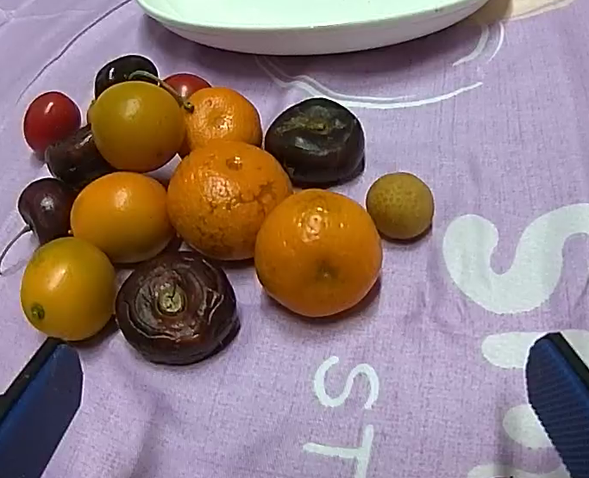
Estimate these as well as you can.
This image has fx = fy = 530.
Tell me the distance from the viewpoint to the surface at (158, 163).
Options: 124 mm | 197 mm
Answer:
197 mm
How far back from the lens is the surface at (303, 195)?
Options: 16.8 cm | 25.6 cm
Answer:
16.8 cm
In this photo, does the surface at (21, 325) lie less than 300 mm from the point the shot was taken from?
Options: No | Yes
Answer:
Yes
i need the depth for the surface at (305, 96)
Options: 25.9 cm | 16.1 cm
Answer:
25.9 cm
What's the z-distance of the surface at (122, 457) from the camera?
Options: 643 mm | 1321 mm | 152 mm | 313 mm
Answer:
152 mm
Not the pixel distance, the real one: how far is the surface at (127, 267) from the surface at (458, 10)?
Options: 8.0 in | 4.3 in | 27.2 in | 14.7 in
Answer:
8.0 in
